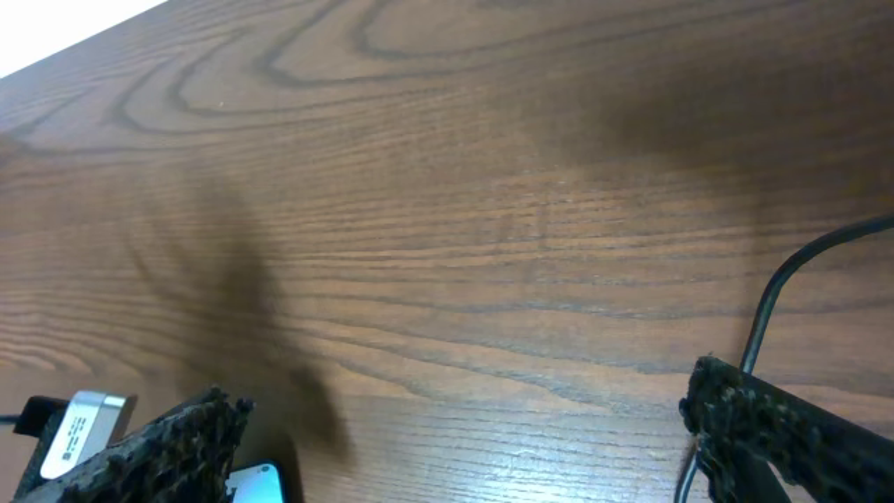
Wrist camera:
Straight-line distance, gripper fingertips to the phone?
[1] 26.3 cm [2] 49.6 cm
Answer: 1
